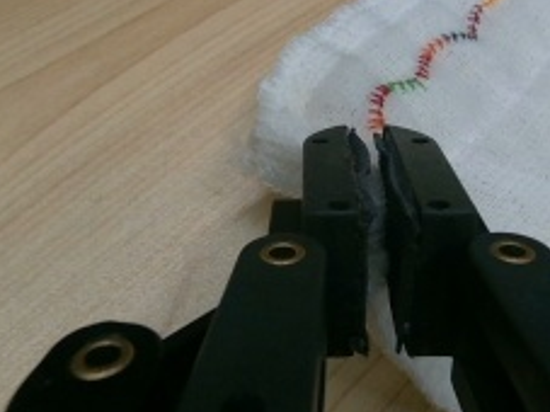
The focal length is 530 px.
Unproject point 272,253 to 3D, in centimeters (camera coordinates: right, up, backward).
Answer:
(0.0, -0.7, -7.7)

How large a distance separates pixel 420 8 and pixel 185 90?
0.237 ft

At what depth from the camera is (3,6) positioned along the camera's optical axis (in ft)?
0.500

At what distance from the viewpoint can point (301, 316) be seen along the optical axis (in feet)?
0.212

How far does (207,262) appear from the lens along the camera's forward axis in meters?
0.118

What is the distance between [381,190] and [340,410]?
44 mm

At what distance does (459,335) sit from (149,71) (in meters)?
0.104

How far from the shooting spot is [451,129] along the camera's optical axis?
123mm

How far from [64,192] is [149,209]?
20mm

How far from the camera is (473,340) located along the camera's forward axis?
0.076m

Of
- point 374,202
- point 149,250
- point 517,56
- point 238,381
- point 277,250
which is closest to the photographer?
point 238,381

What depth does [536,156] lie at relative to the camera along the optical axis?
0.395ft

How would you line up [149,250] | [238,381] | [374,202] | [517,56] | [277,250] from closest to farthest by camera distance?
[238,381], [277,250], [374,202], [149,250], [517,56]

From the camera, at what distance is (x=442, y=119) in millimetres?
124

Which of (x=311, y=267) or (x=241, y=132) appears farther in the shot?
(x=241, y=132)

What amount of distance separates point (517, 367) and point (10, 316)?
0.098m

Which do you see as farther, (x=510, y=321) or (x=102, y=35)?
(x=102, y=35)

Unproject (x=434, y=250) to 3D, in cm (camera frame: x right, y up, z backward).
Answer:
(2.5, -0.7, -8.0)

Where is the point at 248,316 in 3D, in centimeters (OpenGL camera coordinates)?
(-0.3, -1.3, -6.5)

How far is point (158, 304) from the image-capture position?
0.114 meters

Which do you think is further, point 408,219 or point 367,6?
point 367,6

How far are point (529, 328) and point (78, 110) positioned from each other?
0.384 feet

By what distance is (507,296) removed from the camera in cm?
6.4
